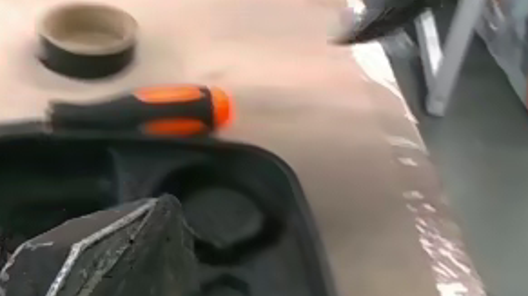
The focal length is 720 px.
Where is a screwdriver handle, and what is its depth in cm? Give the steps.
Position in the image: (167, 109)
Endpoints: (49, 110), (231, 110)
Apparent size = 231 - 49 = 182 px
Real size ≈ 8.0 cm
Depth = focal length × real size / apparent size = 720 × 8.0 / 182 = 31.6 cm
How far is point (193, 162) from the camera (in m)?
0.299
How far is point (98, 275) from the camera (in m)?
0.070
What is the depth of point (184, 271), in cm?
9.7
